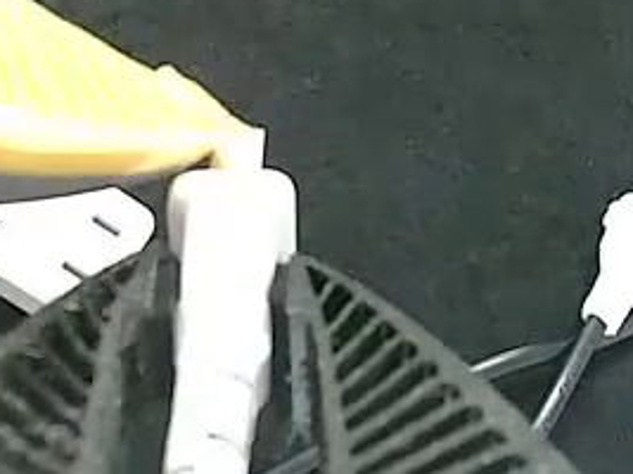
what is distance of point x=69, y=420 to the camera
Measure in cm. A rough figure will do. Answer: 10 cm
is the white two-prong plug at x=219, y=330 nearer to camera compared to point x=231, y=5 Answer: yep
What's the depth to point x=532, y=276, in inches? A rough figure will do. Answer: 11 in
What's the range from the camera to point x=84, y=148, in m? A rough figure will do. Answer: 0.10 m
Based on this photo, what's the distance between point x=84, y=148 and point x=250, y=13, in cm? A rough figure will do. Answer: 18 cm
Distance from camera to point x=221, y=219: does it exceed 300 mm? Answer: nope
